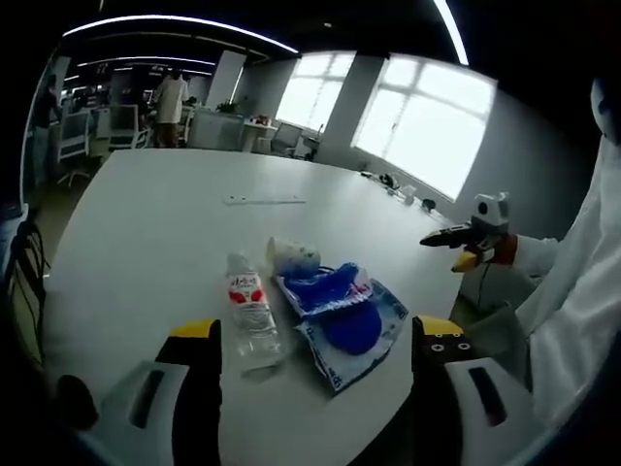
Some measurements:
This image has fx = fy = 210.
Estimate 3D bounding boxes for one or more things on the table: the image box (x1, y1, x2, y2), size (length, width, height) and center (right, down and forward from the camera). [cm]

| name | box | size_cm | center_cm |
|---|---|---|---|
| clear plastic bottle | [227, 253, 282, 370] | [16.4, 4.4, 5.5] | [-8.8, 9.5, 24.8] |
| blue plastic package | [276, 263, 372, 318] | [14.8, 6.3, 6.2] | [2.4, 10.1, 30.5] |

